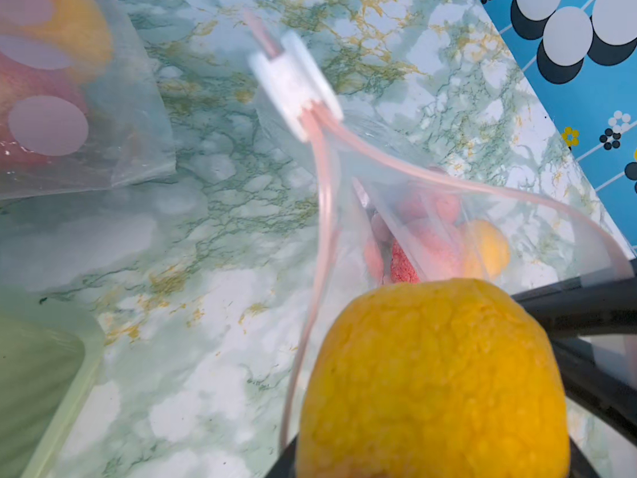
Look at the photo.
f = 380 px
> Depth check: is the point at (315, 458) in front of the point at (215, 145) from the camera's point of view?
yes
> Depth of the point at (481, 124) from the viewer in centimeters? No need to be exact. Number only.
46
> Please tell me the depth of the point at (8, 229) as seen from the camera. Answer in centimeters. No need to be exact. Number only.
30
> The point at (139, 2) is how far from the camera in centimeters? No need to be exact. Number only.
37
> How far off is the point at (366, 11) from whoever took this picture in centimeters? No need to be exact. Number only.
46
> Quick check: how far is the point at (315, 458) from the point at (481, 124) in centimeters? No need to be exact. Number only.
48
